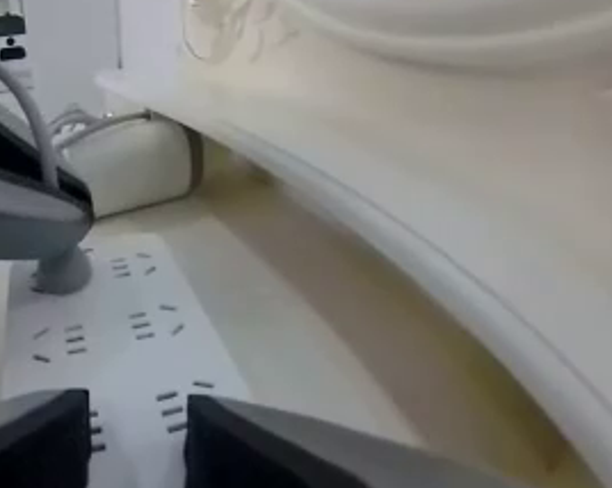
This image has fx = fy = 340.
Where along the depth axis is the long white power strip at [133, 322], counting from the camera? Answer: approximately 13.3 centimetres
How far does the camera sit from the surface at [277, 466]? Answer: approximately 7.0 centimetres
Report the depth value at the surface at [391, 345]. Answer: approximately 20.7 centimetres
From where this photo was taken, how far away is the surface at [309, 240]? Answer: approximately 27.7 centimetres
In this image, is the surface at [167, 108] over 10 centimetres away from the camera? Answer yes or no. Answer: yes
how far away is the surface at [373, 308] from the camera in this shot Answer: approximately 22.9 centimetres
Between the long white power strip at [133, 322] and the surface at [256, 144], what's the distance? Answer: approximately 10.6 centimetres
